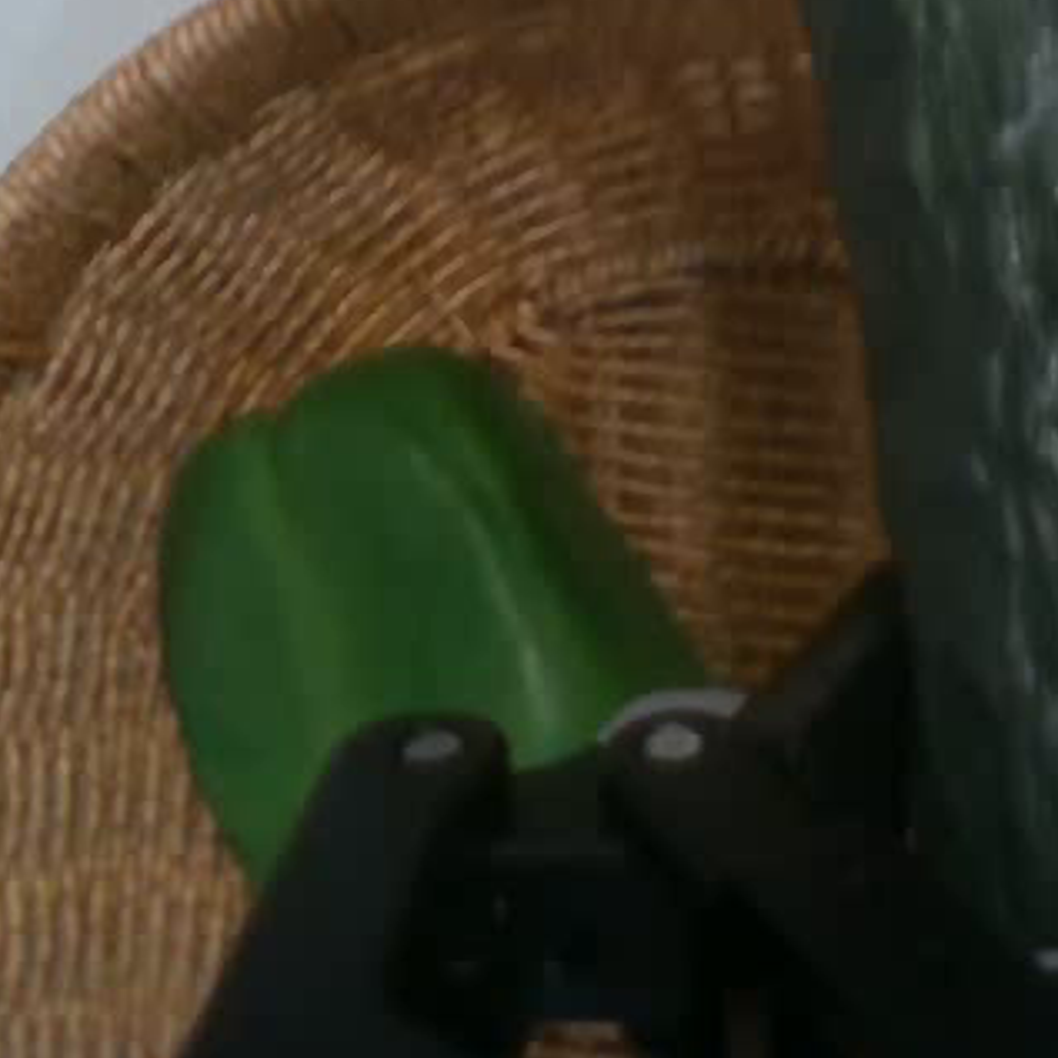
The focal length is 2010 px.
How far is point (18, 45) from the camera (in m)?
0.378
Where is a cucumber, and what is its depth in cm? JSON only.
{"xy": [1056, 261], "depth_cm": 14.6}
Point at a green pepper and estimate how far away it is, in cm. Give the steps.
Location: (408, 575)
Opposite edges: (176, 699), (594, 490)
Size in pixels = √((594 - 176)² + (699 - 490)²) = 467 px
True size ≈ 7.1 cm
Distance from the camera = focal length · true size / size in pixels = 2010 · 7.1 / 467 = 30.6 cm
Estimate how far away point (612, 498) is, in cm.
32.8
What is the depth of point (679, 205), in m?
0.329
